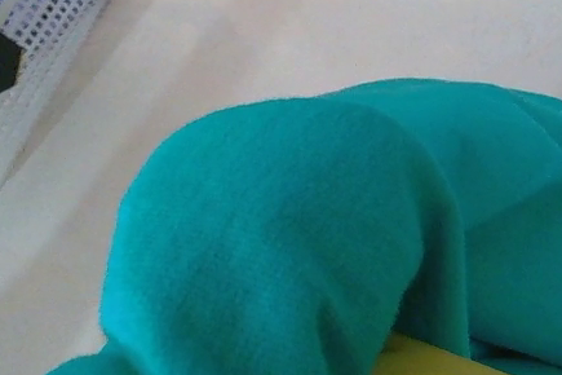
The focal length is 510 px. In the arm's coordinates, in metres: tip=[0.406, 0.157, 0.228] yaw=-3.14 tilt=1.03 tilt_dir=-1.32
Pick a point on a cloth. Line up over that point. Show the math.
Cloth: pixel (229, 294)
Where the gripper would land: (330, 340)
Gap right in the picture ~ 0.005 m, ignoring height (the point only appears left of the landing spot because of the viewpoint)
Gap up in the picture ~ -0.003 m
Picture right, in the arm's axes = (cos(yaw), sin(yaw)) = (cos(-3.14), sin(-3.14)) = (-1.000, -0.002)
Picture up, in the arm's axes = (-sin(yaw), cos(yaw)) = (0.002, -1.000)
Move = gap right * picture right + gap up * picture up = 0.005 * (-1.000, -0.002) + (-0.003) * (0.002, -1.000) = (-0.005, 0.003) m
Target = tip + move = (0.406, 0.157) + (-0.005, 0.003) = (0.401, 0.160) m
Distance to move = sqrt((-0.005)**2 + 0.003**2) = 0.006 m
Already lined up (within 0.02 m)? 0.006 < 0.02, so yes
